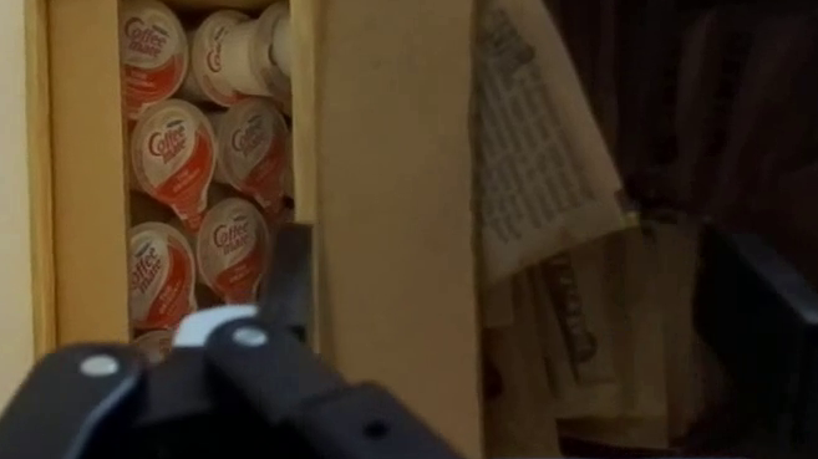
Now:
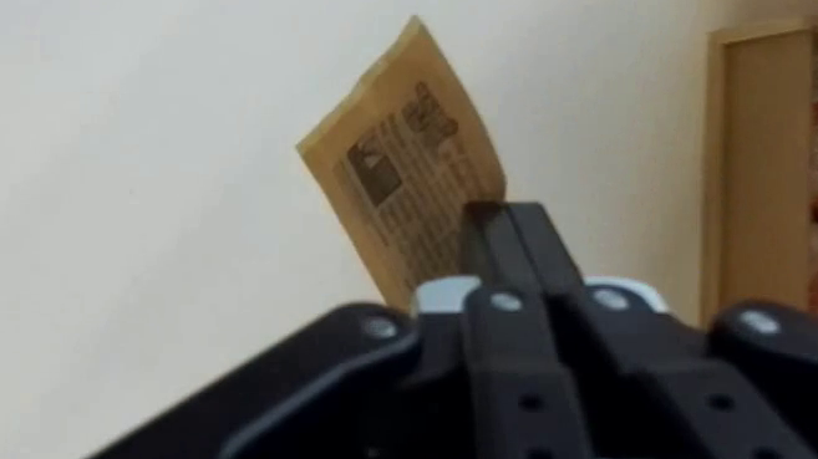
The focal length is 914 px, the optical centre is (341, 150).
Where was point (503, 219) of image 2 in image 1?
on the gripper
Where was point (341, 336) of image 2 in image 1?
on the gripper
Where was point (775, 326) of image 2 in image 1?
on the gripper
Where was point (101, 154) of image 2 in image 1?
out of view
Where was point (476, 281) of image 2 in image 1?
on the gripper
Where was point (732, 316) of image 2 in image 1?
on the gripper
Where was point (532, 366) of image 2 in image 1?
on the gripper
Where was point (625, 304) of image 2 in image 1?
on the gripper
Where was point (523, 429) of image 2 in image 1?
on the gripper
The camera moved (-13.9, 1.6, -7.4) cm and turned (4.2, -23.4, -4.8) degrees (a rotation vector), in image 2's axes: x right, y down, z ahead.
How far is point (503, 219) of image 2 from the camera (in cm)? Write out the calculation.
In image 1: it moves with the camera, so can't triangulate
Estimated depth ≈ 15.9 cm
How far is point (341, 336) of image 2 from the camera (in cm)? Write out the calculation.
In image 1: it moves with the camera, so can't triangulate
Estimated depth ≈ 11.8 cm
